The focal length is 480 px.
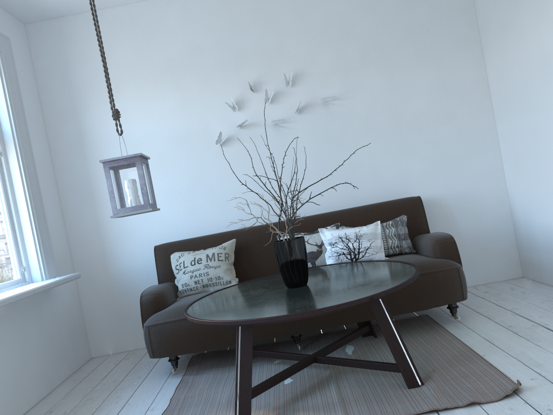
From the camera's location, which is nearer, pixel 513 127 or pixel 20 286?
pixel 20 286

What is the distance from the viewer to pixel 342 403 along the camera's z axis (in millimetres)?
2228

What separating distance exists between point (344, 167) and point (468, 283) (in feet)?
4.62

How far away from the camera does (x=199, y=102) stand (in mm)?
3945

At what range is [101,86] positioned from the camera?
12.9 feet

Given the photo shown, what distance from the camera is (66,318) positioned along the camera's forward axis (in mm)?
3696

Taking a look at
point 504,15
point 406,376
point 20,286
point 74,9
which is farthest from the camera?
point 74,9

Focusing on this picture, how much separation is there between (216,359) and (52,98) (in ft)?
8.27

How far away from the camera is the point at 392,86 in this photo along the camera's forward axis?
394cm

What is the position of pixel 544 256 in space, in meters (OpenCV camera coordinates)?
(2.00, 0.30, 3.58)

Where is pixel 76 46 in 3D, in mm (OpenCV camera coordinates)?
(-1645, -1393, 3936)

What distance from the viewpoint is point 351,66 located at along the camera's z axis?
3.93m

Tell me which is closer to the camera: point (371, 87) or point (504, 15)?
point (504, 15)

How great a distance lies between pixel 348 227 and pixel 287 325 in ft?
3.18

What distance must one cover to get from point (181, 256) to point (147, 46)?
1764 millimetres

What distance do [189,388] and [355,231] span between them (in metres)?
1.54

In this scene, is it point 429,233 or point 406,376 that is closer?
point 406,376

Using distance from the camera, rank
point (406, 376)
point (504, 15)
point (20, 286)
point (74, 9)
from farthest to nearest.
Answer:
1. point (74, 9)
2. point (504, 15)
3. point (20, 286)
4. point (406, 376)

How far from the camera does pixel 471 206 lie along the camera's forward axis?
3960 mm

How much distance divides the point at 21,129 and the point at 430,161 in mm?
3143

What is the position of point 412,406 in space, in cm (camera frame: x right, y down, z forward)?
(59, 82, 207)

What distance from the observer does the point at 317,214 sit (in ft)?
12.4

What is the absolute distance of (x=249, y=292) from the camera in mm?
2788
